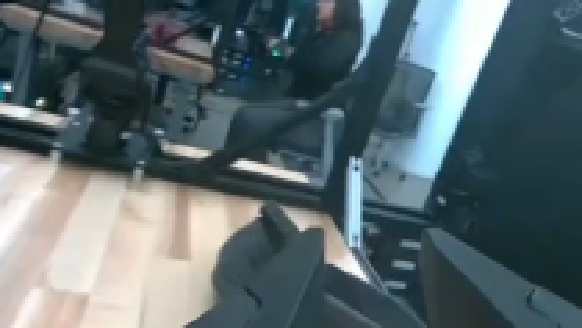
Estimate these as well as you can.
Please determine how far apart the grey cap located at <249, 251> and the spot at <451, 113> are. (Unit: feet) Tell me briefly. Close to 11.3 feet.
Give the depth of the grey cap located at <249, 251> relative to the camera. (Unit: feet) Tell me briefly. 1.6 feet.
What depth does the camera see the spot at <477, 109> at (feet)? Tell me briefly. Estimated at 9.6 feet.
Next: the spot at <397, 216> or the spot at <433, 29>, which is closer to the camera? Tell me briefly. The spot at <397, 216>.
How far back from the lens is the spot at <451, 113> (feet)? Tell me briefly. Around 11.9 feet.
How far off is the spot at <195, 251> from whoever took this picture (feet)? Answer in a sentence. Its depth is about 1.8 feet.
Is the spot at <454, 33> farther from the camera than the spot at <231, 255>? yep
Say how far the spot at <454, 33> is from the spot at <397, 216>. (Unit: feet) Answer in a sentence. The distance is about 10.7 feet.
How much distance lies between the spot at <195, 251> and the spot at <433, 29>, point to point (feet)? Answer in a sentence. It comes to 12.2 feet.
